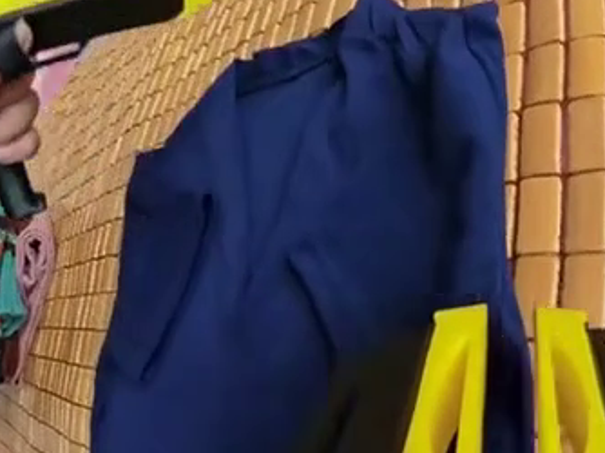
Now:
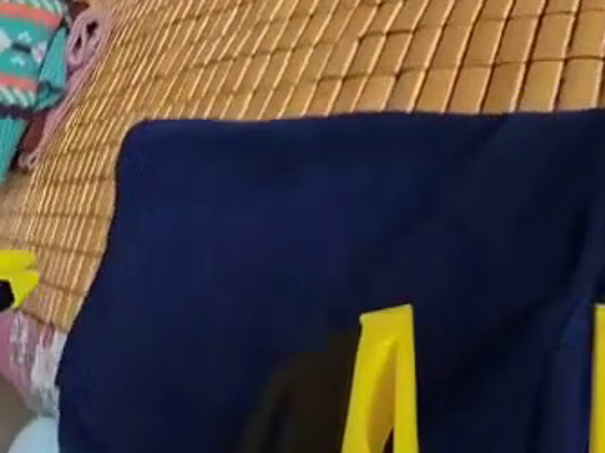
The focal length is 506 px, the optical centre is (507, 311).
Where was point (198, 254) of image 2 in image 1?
out of view
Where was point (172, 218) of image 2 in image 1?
out of view
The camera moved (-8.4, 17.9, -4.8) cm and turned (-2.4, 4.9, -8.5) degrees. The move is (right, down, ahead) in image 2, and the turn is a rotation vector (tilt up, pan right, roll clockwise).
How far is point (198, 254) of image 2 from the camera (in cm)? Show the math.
Match in image 1: out of view, so can't triangulate
Depth ≈ 33.3 cm
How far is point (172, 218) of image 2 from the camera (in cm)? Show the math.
Match in image 1: out of view, so can't triangulate
Depth ≈ 35.0 cm
